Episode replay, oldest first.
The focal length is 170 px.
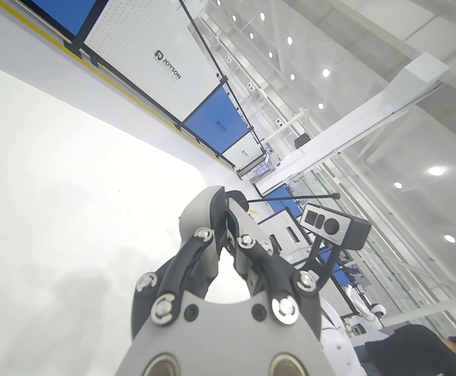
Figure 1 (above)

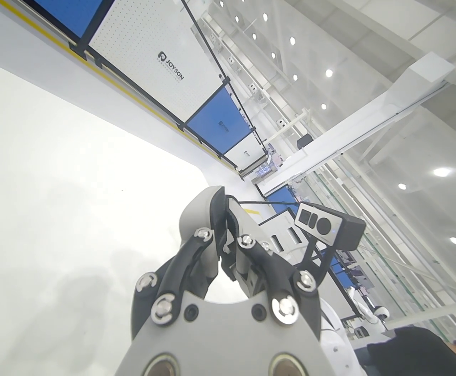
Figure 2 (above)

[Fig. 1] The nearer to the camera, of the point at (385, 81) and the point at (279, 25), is the point at (385, 81).
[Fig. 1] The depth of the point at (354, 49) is 9 ft.
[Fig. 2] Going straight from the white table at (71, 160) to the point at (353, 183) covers 19 ft.
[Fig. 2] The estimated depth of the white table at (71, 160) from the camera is 1 ft.
